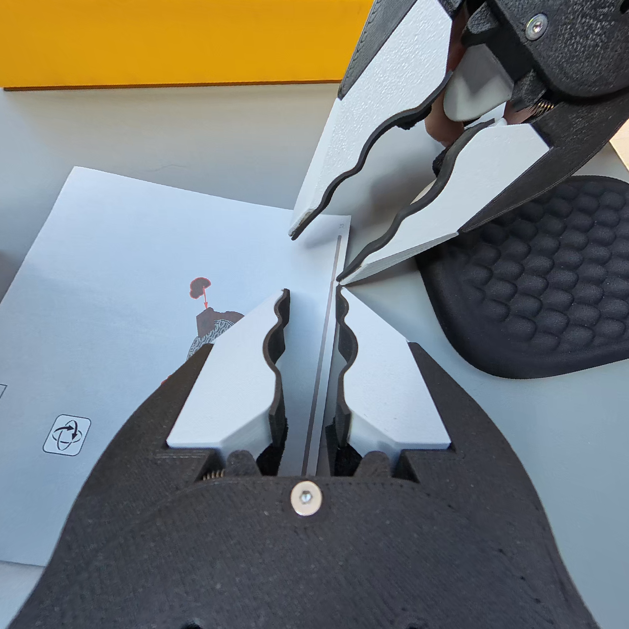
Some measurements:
the surface at column 205, row 106 range from camera: 193 mm.
the pale blue instruction booklet at column 136, row 272 range from camera: 151 mm.
the yellow board at column 170, row 40 range from camera: 170 mm.
the surface at column 610, row 33 range from camera: 83 mm.
the surface at column 273, row 239 range from camera: 167 mm.
the surface at column 576, row 213 range from camera: 174 mm.
